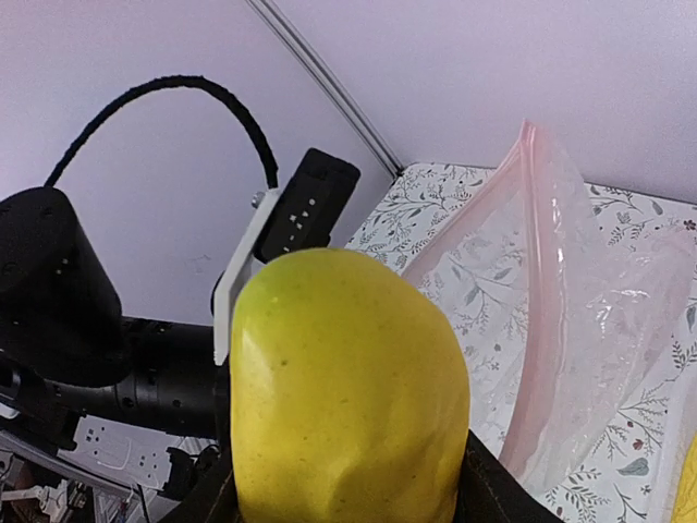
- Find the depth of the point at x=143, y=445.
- The camera is 42.4cm from the point at x=143, y=445.
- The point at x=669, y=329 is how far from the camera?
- 30.6cm.
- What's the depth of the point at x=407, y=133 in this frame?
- The depth is 74.7cm.
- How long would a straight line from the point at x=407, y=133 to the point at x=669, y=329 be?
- Estimated: 60.8cm.
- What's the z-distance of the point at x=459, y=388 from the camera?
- It's roughly 8.1cm from the lens.
